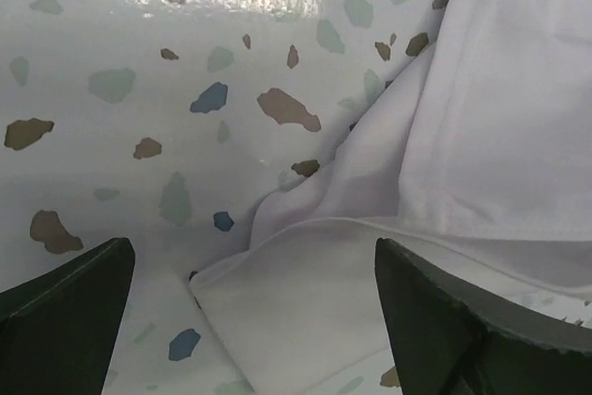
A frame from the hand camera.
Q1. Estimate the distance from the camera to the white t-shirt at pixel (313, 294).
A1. 19 centimetres

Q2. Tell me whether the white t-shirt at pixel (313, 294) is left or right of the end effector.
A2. Right

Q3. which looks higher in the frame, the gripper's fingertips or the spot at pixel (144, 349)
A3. The gripper's fingertips

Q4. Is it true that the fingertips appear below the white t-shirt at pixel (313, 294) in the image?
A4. No

